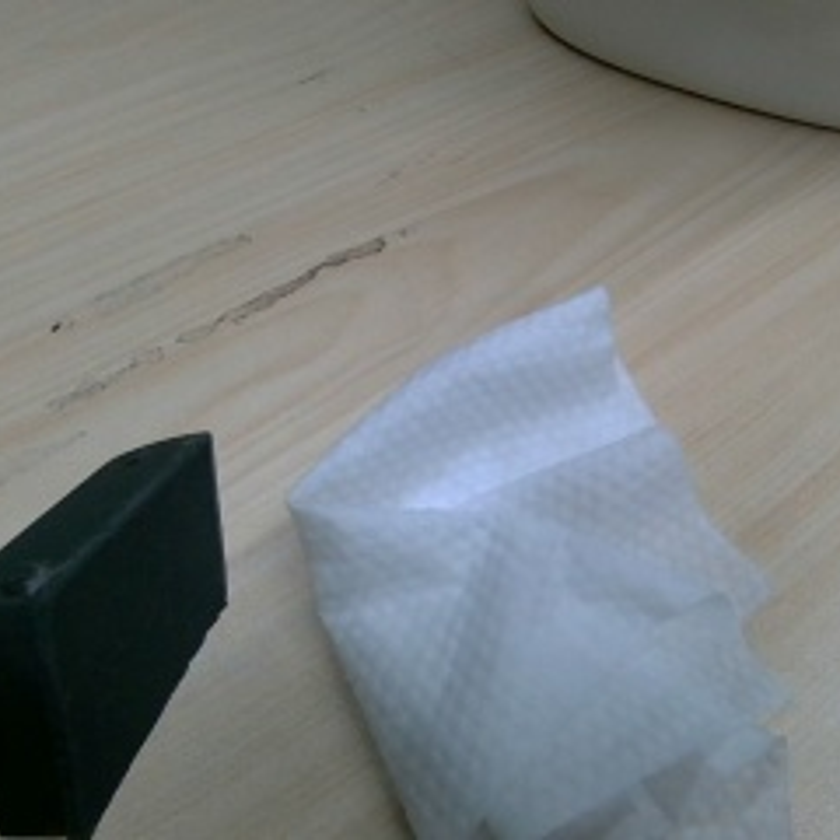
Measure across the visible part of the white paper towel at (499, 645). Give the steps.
Real size: about 8.3 cm
Edges: (360, 706), (726, 546)
Apparent size = sqrt((726 - 360)^2 + (706 - 546)^2) = 399 px
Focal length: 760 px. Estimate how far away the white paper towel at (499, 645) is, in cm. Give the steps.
Depth = focal length * real size / apparent size = 760 * 8.3 / 399 = 15.8 cm
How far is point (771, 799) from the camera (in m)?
0.14
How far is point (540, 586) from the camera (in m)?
0.15
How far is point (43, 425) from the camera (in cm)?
17.8
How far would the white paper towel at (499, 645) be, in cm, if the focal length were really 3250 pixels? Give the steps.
Depth = focal length * real size / apparent size = 3250 * 8.3 / 399 = 67.6 cm
